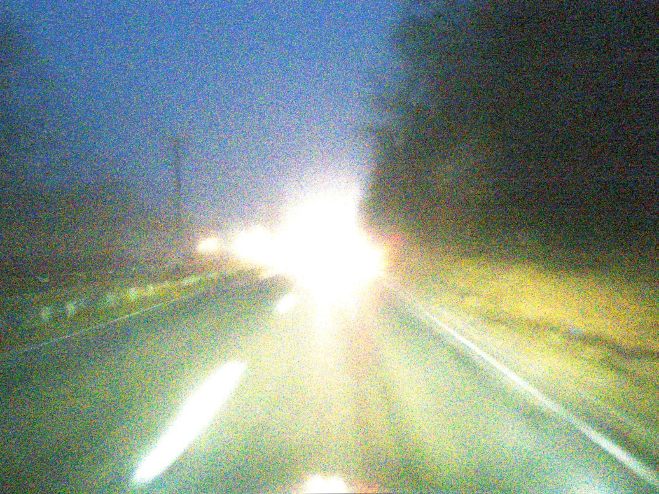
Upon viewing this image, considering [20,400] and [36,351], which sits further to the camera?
[36,351]

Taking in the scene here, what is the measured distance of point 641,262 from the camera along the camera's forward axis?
14.6 m

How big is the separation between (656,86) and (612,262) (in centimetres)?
398

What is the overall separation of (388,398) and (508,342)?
3930 mm

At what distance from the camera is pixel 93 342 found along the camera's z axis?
11.1 m

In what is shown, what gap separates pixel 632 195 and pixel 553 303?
620 cm

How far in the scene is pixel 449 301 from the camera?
15.9 m

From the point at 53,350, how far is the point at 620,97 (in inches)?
550

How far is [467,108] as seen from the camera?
86.3 feet

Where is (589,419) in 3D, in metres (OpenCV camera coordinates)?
(2.34, 1.48, 5.93)

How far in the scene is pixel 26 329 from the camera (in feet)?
44.8

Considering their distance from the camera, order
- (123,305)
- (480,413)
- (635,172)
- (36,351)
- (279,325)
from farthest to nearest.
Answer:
1. (123,305)
2. (635,172)
3. (279,325)
4. (36,351)
5. (480,413)

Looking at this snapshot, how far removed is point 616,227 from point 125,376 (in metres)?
14.2

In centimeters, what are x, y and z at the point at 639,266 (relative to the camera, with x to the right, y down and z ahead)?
(667, 39, 1413)

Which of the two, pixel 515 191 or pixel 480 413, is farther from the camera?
pixel 515 191

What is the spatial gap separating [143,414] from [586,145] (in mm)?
16168

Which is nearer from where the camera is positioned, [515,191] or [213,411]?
[213,411]

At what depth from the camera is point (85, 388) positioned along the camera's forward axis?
24.4ft

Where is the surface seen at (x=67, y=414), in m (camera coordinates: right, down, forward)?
(-2.46, 1.50, 6.34)

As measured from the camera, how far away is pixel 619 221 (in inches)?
665

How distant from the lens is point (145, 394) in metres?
7.12

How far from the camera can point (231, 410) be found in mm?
6673

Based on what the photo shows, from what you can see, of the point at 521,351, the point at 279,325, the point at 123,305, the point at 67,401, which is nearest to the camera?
the point at 67,401
